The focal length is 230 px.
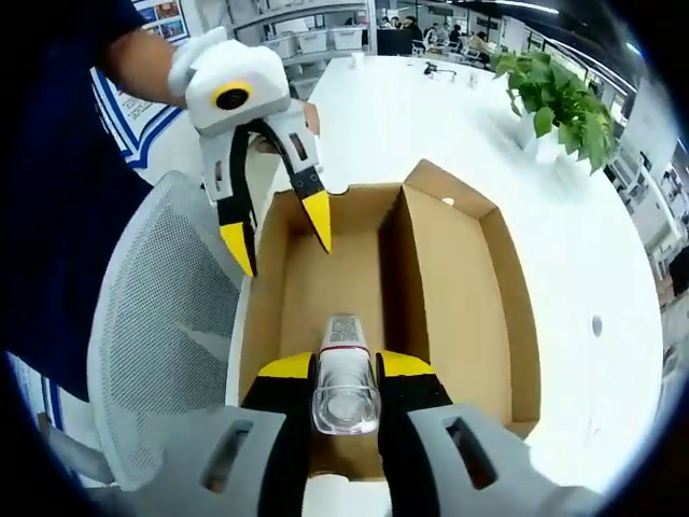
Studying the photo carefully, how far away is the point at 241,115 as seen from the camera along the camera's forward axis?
0.137m

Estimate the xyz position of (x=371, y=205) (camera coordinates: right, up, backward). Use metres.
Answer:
(0.032, 0.061, -0.273)

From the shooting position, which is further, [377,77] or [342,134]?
[377,77]

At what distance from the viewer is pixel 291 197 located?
0.261m

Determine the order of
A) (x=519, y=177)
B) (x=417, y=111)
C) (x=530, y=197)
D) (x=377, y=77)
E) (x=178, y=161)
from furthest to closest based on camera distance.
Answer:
1. (x=178, y=161)
2. (x=377, y=77)
3. (x=417, y=111)
4. (x=519, y=177)
5. (x=530, y=197)

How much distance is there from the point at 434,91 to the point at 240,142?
2.637 feet

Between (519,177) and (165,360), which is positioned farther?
(519,177)

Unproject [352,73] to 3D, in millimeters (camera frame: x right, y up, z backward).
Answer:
(31, 816, -784)

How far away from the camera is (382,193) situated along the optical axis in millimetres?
255

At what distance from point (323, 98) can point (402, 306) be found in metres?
0.696

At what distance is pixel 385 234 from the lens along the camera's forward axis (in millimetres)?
318

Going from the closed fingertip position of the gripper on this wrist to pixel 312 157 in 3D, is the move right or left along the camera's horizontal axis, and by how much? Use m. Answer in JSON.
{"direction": "left", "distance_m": 0.037}

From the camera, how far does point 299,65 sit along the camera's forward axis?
175.2 cm

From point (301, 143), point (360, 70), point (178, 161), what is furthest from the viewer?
point (178, 161)

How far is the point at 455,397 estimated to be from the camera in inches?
5.74

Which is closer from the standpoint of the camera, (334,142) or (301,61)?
(334,142)

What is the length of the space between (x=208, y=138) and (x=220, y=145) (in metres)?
0.015

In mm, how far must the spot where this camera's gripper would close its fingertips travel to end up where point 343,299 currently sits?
150

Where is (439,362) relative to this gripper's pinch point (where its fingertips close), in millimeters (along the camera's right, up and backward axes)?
(63, -30, -27)

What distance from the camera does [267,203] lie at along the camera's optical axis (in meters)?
0.379

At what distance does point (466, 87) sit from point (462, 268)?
0.952 m

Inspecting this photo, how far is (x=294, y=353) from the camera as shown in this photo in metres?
0.246

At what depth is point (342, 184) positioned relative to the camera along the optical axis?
15.02 inches

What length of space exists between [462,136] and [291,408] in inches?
23.79

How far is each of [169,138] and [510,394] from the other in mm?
1986

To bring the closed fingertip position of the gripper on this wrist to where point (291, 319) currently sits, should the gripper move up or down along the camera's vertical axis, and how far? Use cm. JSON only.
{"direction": "down", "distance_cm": 2.5}

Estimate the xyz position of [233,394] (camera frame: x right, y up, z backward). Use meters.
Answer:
(-0.143, -0.178, -0.222)
